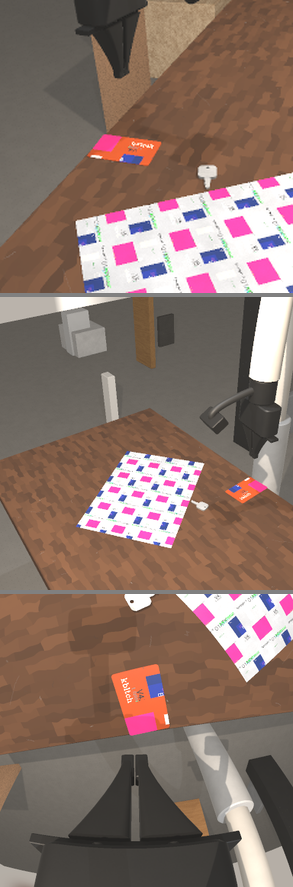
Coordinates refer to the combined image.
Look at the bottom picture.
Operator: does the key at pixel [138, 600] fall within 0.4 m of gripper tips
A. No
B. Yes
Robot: B
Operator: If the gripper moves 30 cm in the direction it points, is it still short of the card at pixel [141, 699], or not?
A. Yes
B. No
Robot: B
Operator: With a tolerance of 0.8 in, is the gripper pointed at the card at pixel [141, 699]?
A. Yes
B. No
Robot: A
